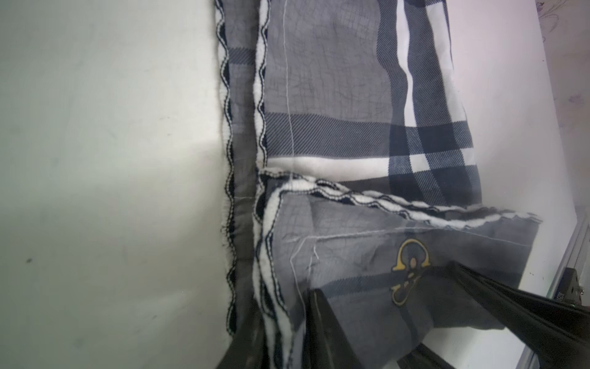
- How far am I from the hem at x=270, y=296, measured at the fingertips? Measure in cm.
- 2.7 centimeters
